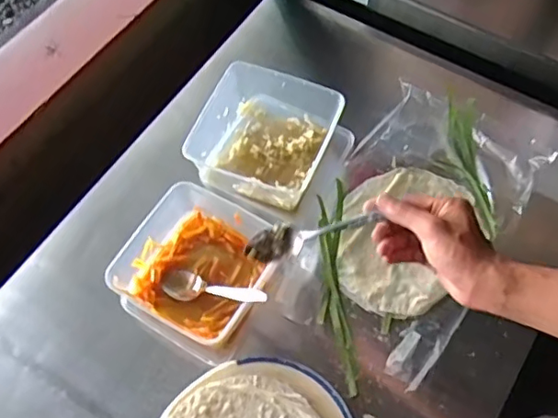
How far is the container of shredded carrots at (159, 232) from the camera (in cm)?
70.7
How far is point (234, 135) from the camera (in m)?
0.754
